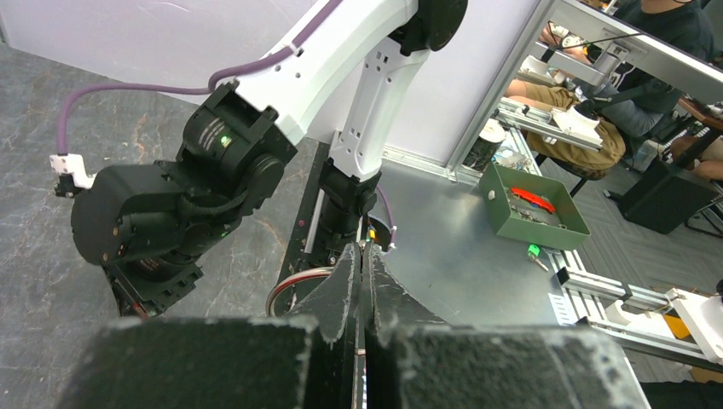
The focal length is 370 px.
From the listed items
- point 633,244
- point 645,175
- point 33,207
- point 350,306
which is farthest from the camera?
point 645,175

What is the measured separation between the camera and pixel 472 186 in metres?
0.889

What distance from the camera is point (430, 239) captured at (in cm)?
70.7

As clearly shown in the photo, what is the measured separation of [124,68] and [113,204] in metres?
0.715

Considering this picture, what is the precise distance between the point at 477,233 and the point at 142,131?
0.676 m

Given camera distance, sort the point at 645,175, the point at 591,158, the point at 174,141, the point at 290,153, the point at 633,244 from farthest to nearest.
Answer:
the point at 645,175
the point at 633,244
the point at 591,158
the point at 174,141
the point at 290,153

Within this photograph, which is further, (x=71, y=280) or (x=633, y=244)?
(x=633, y=244)

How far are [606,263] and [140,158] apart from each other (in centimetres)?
253.2

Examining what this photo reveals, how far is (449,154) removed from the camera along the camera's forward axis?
35.09 inches

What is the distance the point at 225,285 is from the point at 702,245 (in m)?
3.683

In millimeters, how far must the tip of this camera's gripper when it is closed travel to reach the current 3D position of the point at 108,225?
195

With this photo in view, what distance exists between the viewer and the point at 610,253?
237.0 centimetres

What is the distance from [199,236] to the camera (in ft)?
1.033

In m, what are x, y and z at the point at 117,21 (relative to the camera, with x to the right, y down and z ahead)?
(-0.499, -0.367, 0.726)

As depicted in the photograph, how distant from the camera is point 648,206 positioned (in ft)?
9.019

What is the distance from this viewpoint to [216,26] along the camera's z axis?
723mm

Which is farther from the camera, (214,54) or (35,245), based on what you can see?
(214,54)

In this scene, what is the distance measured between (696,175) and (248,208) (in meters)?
3.507

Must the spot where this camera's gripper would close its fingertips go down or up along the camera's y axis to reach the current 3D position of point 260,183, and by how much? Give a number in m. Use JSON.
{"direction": "up", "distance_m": 0.037}

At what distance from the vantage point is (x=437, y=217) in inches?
29.95

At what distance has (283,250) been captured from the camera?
580 mm

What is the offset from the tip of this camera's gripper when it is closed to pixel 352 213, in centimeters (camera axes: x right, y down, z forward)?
(-2.2, -0.6, 42.6)

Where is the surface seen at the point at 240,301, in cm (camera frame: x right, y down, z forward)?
(-17.3, 13.0, 49.8)

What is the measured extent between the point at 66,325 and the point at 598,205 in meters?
3.180

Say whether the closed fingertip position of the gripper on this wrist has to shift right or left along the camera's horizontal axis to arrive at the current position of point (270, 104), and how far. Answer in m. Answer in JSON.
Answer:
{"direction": "left", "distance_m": 0.076}

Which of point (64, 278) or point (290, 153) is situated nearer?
point (290, 153)

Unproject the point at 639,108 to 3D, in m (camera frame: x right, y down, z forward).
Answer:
(0.966, -0.343, 1.292)
